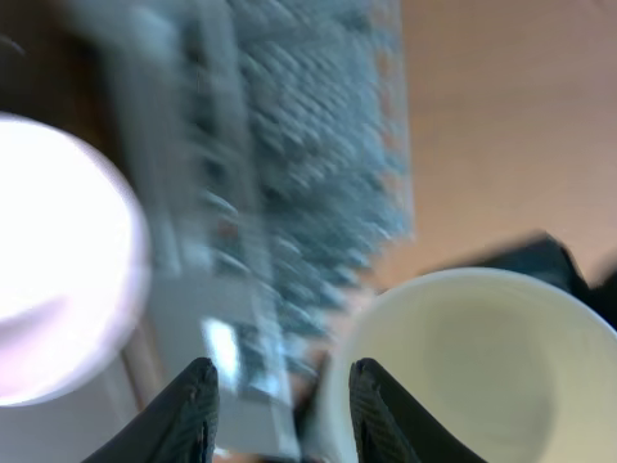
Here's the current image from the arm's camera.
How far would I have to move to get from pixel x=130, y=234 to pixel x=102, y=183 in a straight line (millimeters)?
32 millimetres
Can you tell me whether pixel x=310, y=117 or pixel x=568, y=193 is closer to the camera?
Pixel x=310, y=117
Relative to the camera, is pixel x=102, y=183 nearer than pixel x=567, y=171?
Yes
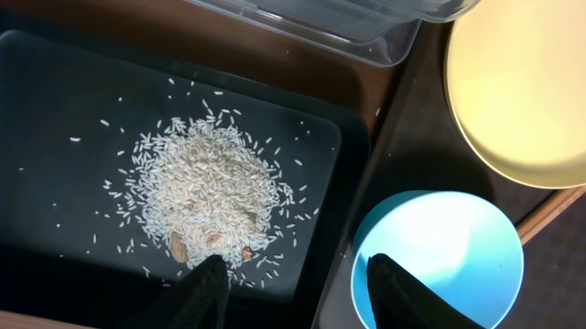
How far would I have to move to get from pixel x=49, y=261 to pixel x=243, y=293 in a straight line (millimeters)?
151 millimetres
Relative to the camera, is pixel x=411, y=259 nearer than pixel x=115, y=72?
No
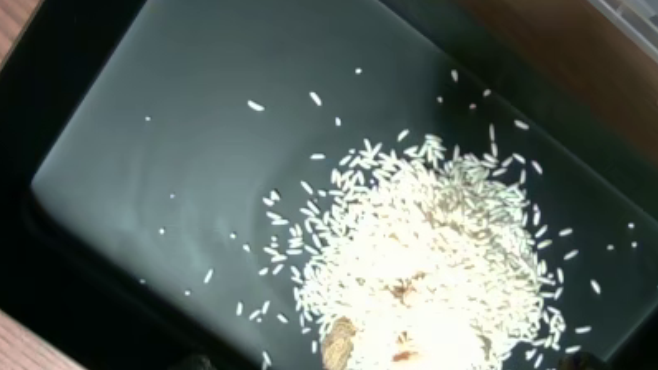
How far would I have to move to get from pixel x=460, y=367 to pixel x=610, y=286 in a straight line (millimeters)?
74 millimetres
